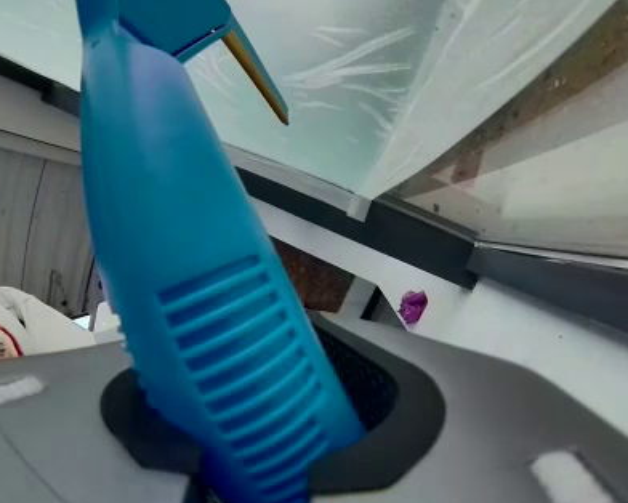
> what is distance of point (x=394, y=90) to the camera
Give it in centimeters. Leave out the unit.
12.9
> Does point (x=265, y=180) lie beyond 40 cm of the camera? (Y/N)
Y
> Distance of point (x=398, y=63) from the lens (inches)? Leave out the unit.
4.1
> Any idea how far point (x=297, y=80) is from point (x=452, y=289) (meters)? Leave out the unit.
0.760
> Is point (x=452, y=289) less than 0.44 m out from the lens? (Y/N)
N
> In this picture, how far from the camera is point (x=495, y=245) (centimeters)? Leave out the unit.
53.1
